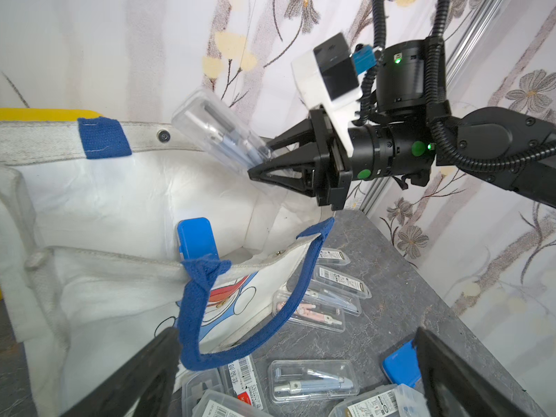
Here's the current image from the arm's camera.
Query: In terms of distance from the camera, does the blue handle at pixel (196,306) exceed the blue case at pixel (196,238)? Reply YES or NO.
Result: NO
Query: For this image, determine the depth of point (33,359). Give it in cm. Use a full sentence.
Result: From the lens, point (33,359) is about 26.3 cm away.
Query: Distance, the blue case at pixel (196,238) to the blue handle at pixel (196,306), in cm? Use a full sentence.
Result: The distance separating the blue case at pixel (196,238) and the blue handle at pixel (196,306) is roughly 20.1 cm.
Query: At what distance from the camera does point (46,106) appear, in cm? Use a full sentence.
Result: The camera sees point (46,106) at a depth of 40.2 cm.
